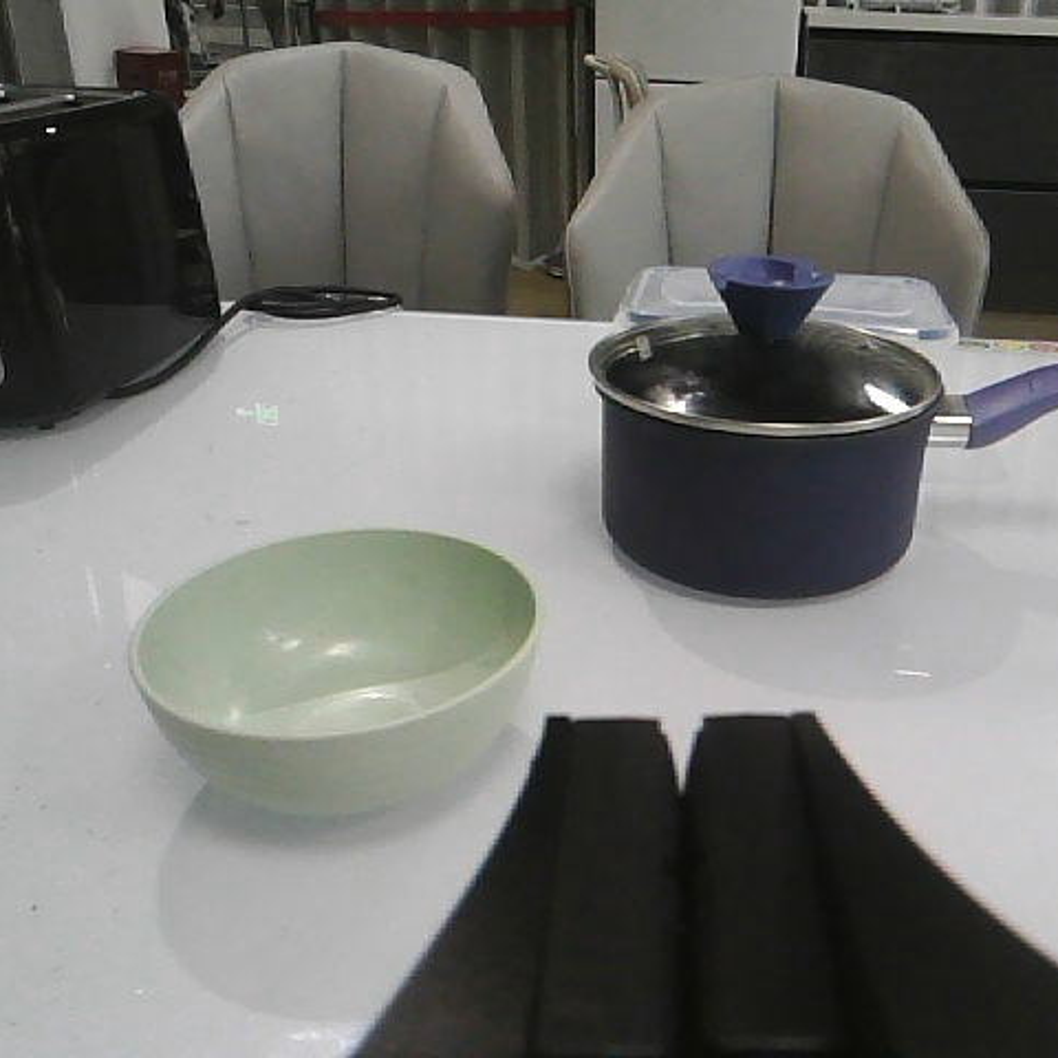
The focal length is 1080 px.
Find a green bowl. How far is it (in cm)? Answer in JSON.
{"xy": [336, 662], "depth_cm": 45.9}
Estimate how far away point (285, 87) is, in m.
1.47
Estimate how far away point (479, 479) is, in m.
0.63
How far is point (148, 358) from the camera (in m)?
0.74
